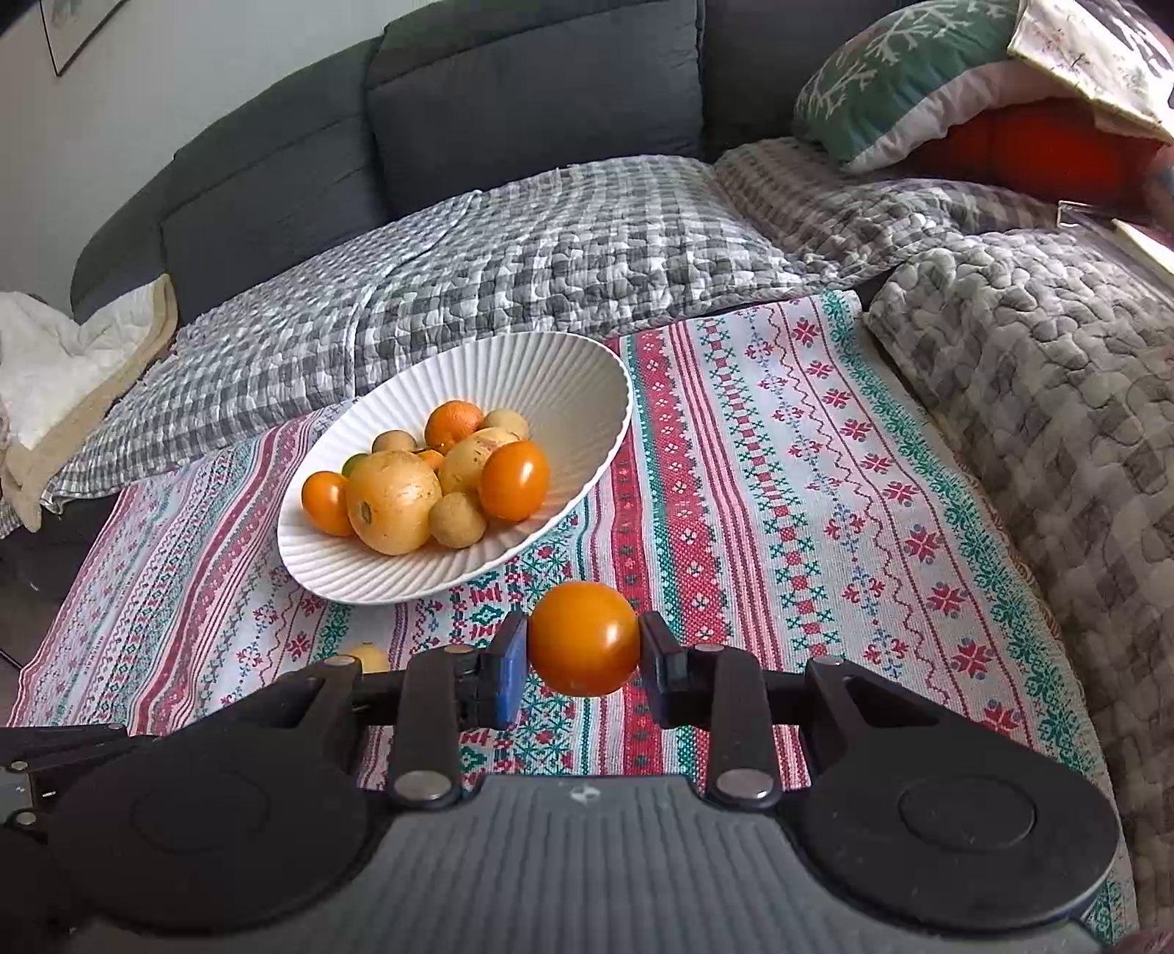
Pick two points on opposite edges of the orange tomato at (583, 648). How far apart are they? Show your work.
Actual span ≈ 2.8 cm
Edge pixels: (583, 582), (583, 696)
Span in the image = 696 - 582 = 114 px
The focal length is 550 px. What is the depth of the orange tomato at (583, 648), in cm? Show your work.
Distance = focal length · actual span / span in the image = 550 · 2.8 / 114 = 13.5 cm
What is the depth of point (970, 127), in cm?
30.2
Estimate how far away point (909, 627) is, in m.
0.175
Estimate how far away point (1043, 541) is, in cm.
17.5
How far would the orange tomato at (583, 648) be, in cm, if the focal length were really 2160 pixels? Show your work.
Distance = focal length · actual span / span in the image = 2160 · 2.8 / 114 = 53.1 cm
